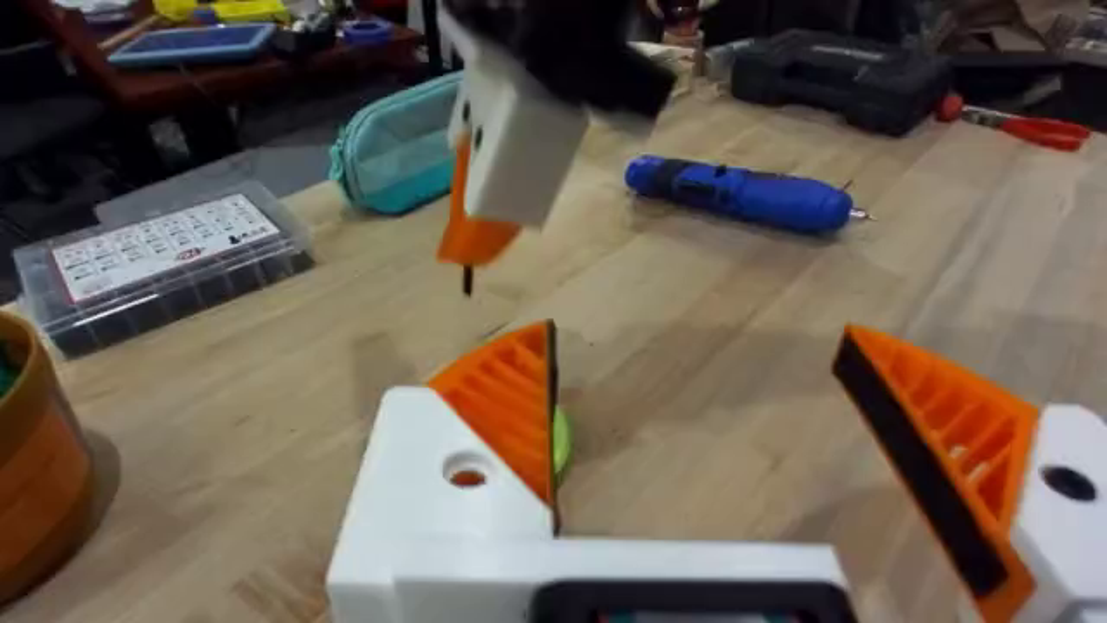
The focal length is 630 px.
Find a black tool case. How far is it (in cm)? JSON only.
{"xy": [838, 78], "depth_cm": 77.0}
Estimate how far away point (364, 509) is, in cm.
10.4
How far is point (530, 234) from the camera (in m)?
0.578
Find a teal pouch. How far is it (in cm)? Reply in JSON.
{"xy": [398, 147], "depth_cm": 59.8}
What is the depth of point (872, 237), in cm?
56.7
